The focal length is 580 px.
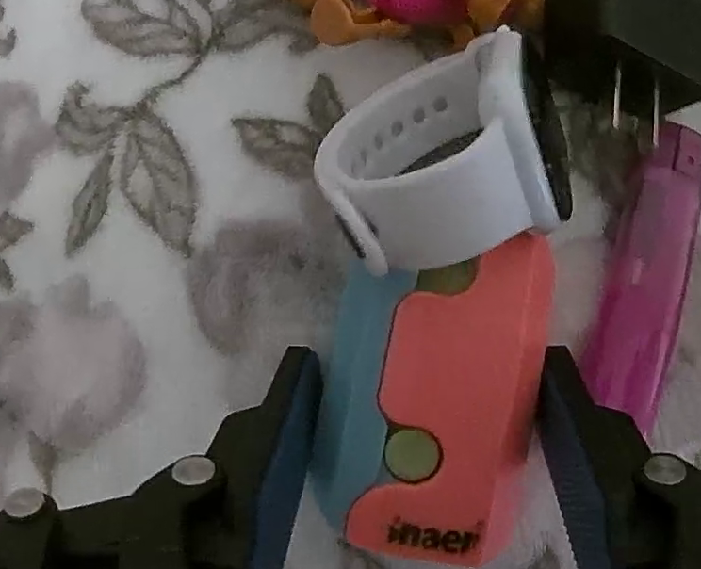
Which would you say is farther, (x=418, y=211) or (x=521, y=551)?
(x=521, y=551)

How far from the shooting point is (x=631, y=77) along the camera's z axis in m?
0.114

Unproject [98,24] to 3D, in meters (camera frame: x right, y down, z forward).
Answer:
(-0.083, -0.079, 0.159)

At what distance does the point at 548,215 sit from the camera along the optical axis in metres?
0.097

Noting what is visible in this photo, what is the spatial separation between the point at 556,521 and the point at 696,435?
0.039 meters

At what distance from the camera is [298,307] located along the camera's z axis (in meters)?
0.134

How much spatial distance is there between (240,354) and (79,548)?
67 millimetres

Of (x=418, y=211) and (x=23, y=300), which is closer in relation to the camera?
(x=418, y=211)

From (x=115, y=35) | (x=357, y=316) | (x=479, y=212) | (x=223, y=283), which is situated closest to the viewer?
(x=479, y=212)

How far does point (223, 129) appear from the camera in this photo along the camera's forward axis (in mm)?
146

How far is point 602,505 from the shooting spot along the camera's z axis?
7.3 centimetres

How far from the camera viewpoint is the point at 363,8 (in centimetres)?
12.5

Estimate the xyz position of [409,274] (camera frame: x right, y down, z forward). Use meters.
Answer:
(0.011, -0.002, 0.112)

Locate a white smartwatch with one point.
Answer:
[450, 159]

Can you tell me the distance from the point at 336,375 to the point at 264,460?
3.0cm

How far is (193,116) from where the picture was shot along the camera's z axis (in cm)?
14.7

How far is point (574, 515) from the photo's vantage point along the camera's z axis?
0.273ft

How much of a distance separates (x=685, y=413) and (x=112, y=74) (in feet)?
0.588
